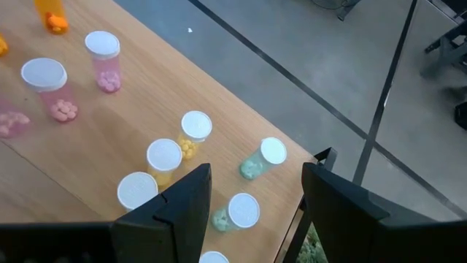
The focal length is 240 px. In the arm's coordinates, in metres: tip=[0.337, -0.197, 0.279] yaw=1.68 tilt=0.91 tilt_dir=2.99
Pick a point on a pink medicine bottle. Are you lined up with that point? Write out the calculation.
Pink medicine bottle: at (101, 41)
Spot straight below the gripper: (203, 219)
Error right in the image ≈ -0.112 m
Error up in the image ≈ 0.130 m
Image right, in the arm's axes = (cos(yaw), sin(yaw)) = (cos(1.68), sin(1.68)) = (-0.109, 0.994)
Image up, in the arm's axes = (-sin(yaw), cos(yaw)) = (-0.994, -0.109)
Move = error right × image right + error up × image up = -0.112 × (-0.109, 0.994) + 0.130 × (-0.994, -0.109) = (-0.117, -0.125) m
New position = tip + move = (0.337, -0.197) + (-0.117, -0.125) = (0.220, -0.322) m
Length of the move = √((-0.117)² + (-0.125)²) = 0.171 m
Lined up (within 0.02 m)? 0.171 ≥ 0.02, so no
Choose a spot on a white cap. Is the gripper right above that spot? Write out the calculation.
White cap: at (44, 76)
Spot straight below the gripper: (203, 219)
Error right in the image ≈ -0.139 m
Error up in the image ≈ 0.084 m
Image right, in the arm's axes = (cos(yaw), sin(yaw)) = (cos(1.68), sin(1.68)) = (-0.109, 0.994)
Image up, in the arm's axes = (-sin(yaw), cos(yaw)) = (-0.994, -0.109)
Move = error right × image right + error up × image up = -0.139 × (-0.109, 0.994) + 0.084 × (-0.994, -0.109) = (-0.068, -0.147) m
New position = tip + move = (0.337, -0.197) + (-0.068, -0.147) = (0.269, -0.344) m
Length of the move = √((-0.068)² + (-0.147)²) = 0.162 m
Lined up (within 0.02 m)? 0.162 ≥ 0.02, so no
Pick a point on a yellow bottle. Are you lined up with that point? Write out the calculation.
Yellow bottle: at (5, 50)
Spot straight below the gripper: (203, 219)
Error right in the image ≈ -0.209 m
Error up in the image ≈ 0.144 m
Image right, in the arm's axes = (cos(yaw), sin(yaw)) = (cos(1.68), sin(1.68)) = (-0.109, 0.994)
Image up, in the arm's axes = (-sin(yaw), cos(yaw)) = (-0.994, -0.109)
Move = error right × image right + error up × image up = -0.209 × (-0.109, 0.994) + 0.144 × (-0.994, -0.109) = (-0.120, -0.223) m
New position = tip + move = (0.337, -0.197) + (-0.120, -0.223) = (0.217, -0.420) m
Length of the move = √((-0.120)² + (-0.223)²) = 0.253 m
Lined up (within 0.02 m)? 0.253 ≥ 0.02, so no
